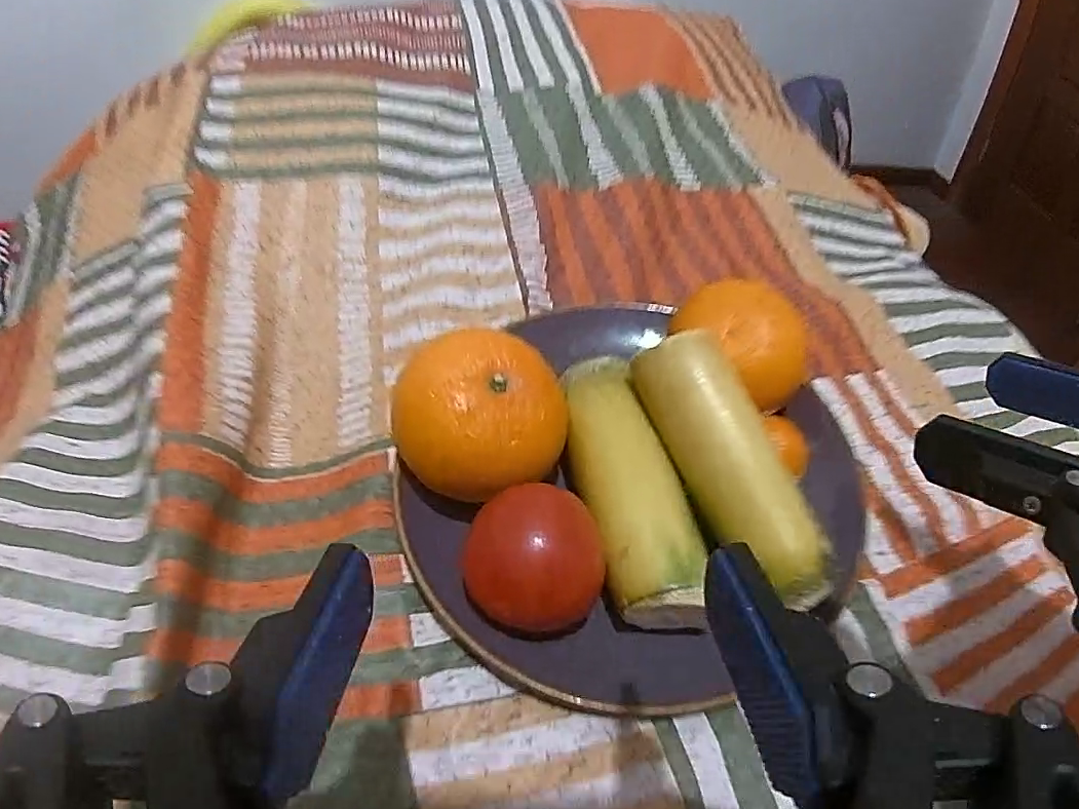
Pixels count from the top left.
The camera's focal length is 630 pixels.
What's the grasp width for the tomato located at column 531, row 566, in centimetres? I'd estimate 4.7 cm.
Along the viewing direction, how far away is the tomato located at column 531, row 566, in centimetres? Approximately 19.2 cm.
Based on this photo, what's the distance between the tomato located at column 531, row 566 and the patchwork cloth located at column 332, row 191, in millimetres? Approximately 266 mm.
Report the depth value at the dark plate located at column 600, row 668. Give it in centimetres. 19.9 cm from the camera.
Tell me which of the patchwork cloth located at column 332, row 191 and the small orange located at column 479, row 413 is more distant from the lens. That would be the patchwork cloth.
